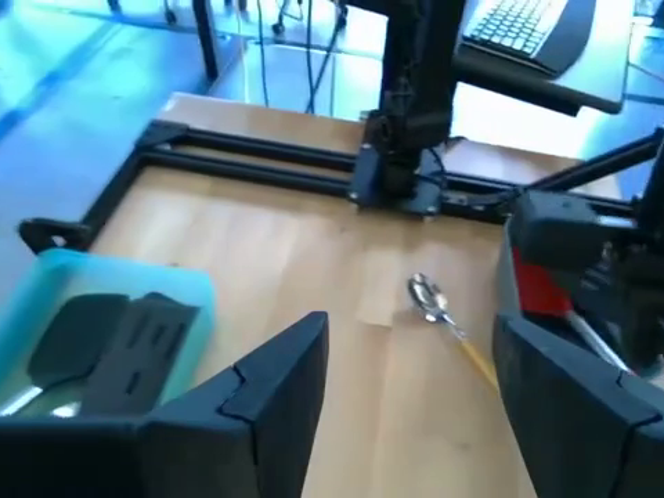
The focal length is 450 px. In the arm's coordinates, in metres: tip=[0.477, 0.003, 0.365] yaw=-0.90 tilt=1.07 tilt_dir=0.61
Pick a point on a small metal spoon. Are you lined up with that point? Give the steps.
Small metal spoon: at (432, 299)
Where the gripper would land, going straight down: below the image
Offset right in the image ≈ 0.102 m
Offset up in the image ≈ 0.256 m
Image right, in the arm's axes = (cos(yaw), sin(yaw)) = (cos(-0.90), sin(-0.90)) = (0.622, -0.783)
Image up, in the arm's axes = (-sin(yaw), cos(yaw)) = (0.783, 0.622)
Move = offset right * image right + offset up * image up = 0.102 * (0.622, -0.783) + 0.256 * (0.783, 0.622) = (0.264, 0.079) m
New position = tip + move = (0.477, 0.003) + (0.264, 0.079) = (0.741, 0.082) m
Length of the move = sqrt(0.264^2 + 0.079^2) = 0.276 m
Lined up (within 0.02 m)? 0.276 >= 0.02, so no
